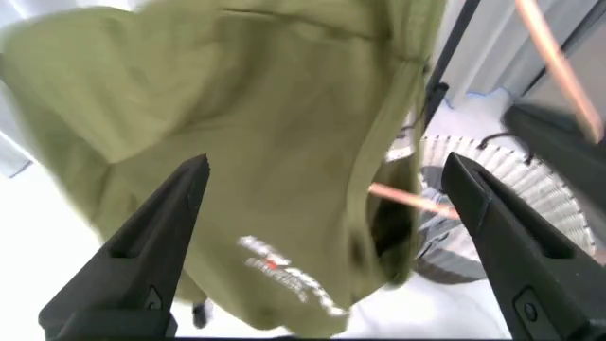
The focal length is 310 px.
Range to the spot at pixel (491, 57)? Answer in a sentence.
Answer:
The camera is 57.4 inches from the spot at pixel (491, 57).
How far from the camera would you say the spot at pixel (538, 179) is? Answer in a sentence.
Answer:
The depth is 35.9 inches.
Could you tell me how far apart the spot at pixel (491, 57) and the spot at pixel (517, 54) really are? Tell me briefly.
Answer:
Best guess: 6.4 inches.
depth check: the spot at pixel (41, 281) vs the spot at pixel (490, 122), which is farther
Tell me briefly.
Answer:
Farther: the spot at pixel (490, 122)
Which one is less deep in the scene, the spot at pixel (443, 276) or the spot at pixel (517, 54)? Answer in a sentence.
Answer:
The spot at pixel (443, 276) is in front.
